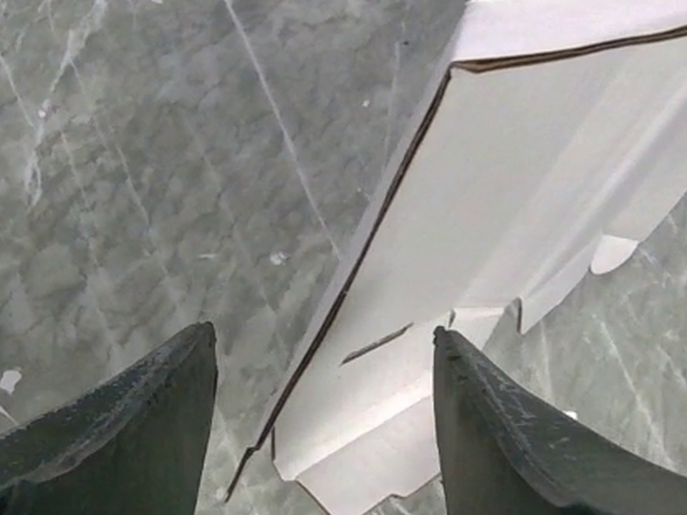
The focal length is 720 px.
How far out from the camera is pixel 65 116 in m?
0.29

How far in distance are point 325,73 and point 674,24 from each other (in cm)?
20.7

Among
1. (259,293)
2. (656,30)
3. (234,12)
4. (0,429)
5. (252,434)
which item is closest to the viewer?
(656,30)

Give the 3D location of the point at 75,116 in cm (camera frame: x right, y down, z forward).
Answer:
(-10.8, -5.7, 28.9)

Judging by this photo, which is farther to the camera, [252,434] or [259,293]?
[259,293]

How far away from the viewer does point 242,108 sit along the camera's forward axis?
0.32 m

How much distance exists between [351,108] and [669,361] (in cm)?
21.7

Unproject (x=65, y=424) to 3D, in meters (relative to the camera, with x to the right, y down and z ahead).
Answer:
(-0.036, 0.022, 0.092)

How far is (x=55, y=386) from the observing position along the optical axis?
0.827 feet

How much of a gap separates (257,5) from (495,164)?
8.79 inches

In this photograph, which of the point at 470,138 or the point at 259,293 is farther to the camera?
the point at 259,293

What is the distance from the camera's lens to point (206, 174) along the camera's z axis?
0.30 meters

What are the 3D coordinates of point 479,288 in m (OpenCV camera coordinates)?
(0.045, 0.010, 0.236)

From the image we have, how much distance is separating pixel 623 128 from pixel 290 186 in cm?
16.1

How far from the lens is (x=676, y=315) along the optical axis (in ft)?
1.29

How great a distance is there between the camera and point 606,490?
0.223ft

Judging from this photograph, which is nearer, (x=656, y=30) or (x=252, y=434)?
(x=656, y=30)

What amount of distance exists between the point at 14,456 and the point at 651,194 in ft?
0.86

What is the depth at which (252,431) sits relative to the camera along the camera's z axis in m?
0.28

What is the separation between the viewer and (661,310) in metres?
0.39

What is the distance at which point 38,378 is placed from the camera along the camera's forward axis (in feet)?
0.82

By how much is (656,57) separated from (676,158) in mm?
94

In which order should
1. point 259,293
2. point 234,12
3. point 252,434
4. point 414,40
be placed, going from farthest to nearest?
point 414,40 > point 234,12 > point 259,293 > point 252,434
